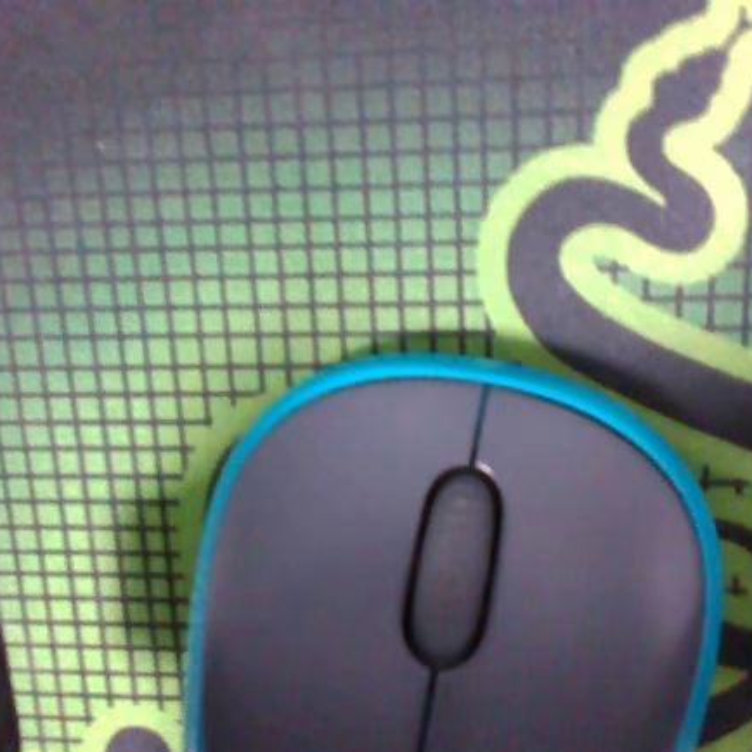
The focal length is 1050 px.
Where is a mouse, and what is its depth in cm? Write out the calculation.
Location: (458, 598)
Opposite edges: (194, 594), (721, 594)
Span in the image = 721 - 194 = 527 px
Physical span: about 5.7 cm
Distance from the camera = focal length * physical span / span in the image = 1050 * 5.7 / 527 = 11.4 cm
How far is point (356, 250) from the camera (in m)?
0.127
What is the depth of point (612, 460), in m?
0.113
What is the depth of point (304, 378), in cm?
13.1
